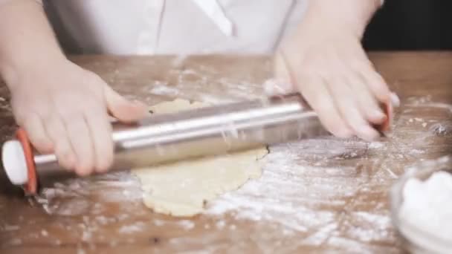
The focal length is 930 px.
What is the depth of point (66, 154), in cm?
90.2
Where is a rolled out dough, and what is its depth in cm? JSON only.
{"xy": [195, 174], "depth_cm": 94.3}
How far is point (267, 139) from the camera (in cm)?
96.6
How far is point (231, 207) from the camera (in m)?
0.894
